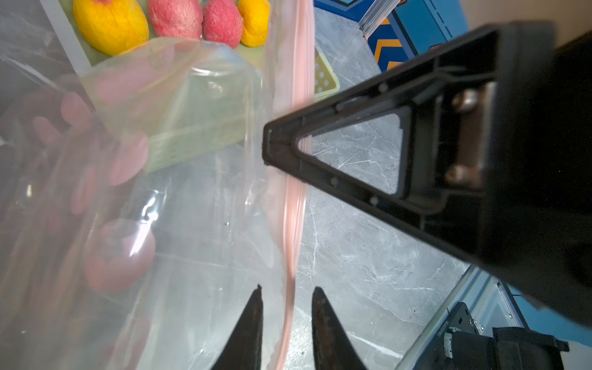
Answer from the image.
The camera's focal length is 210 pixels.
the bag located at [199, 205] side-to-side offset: Left 10.7 cm
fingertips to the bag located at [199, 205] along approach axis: 14.5 cm
